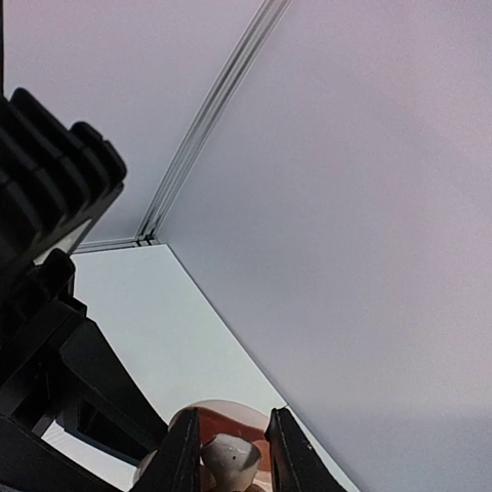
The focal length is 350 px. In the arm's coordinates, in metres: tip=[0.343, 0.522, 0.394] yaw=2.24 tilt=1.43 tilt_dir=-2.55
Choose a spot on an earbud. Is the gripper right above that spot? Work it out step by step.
Earbud: pixel (230, 464)
Spot straight below the gripper: (234, 425)
Offset right in the picture ≈ -0.002 m
Offset up in the picture ≈ -0.014 m
Picture right, in the arm's axes = (cos(yaw), sin(yaw)) = (cos(2.24), sin(2.24)) = (-0.620, 0.784)
Picture up, in the arm's axes = (-sin(yaw), cos(yaw)) = (-0.784, -0.620)
Move = offset right · picture right + offset up · picture up = -0.002 · (-0.620, 0.784) + (-0.014) · (-0.784, -0.620) = (0.012, 0.007) m
Target = tip + move = (0.343, 0.522) + (0.012, 0.007) = (0.355, 0.529) m
Distance to move = √(0.012² + 0.007²) = 0.014 m
Lined up (within 0.02 m)? 0.014 < 0.02, so yes
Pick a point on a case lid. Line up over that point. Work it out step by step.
Case lid: pixel (227, 418)
Spot straight below the gripper: (234, 425)
Offset right in the picture ≈ -0.003 m
Offset up in the picture ≈ 0.001 m
Picture right, in the arm's axes = (cos(yaw), sin(yaw)) = (cos(2.24), sin(2.24)) = (-0.620, 0.784)
Picture up, in the arm's axes = (-sin(yaw), cos(yaw)) = (-0.784, -0.620)
Move = offset right · picture right + offset up · picture up = -0.003 · (-0.620, 0.784) + 0.001 · (-0.784, -0.620) = (0.001, -0.003) m
Target = tip + move = (0.343, 0.522) + (0.001, -0.003) = (0.344, 0.519) m
Distance to move = √(0.001² + (-0.003)²) = 0.003 m
Already lined up (within 0.02 m)? 0.003 < 0.02, so yes
